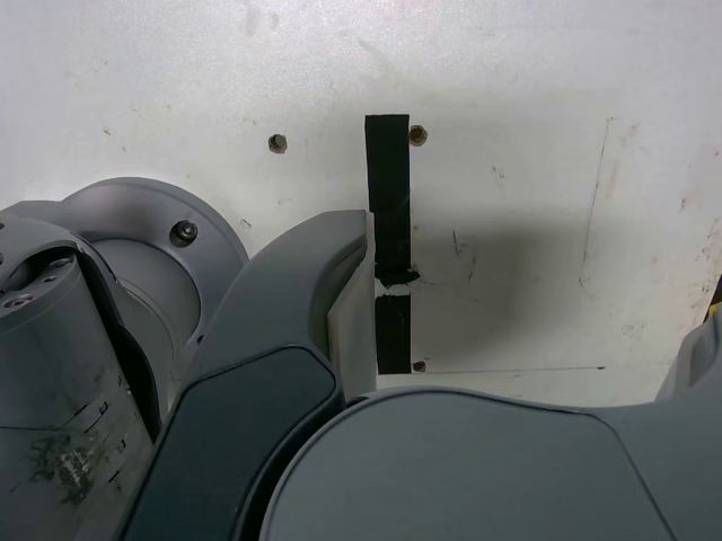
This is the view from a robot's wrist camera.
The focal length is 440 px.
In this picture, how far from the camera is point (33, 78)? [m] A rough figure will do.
0.19 m
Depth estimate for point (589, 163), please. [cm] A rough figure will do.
21 cm
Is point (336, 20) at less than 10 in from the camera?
yes
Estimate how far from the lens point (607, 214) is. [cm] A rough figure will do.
22 cm
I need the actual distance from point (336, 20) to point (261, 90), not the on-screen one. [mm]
43 mm
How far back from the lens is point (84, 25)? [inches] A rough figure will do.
7 in
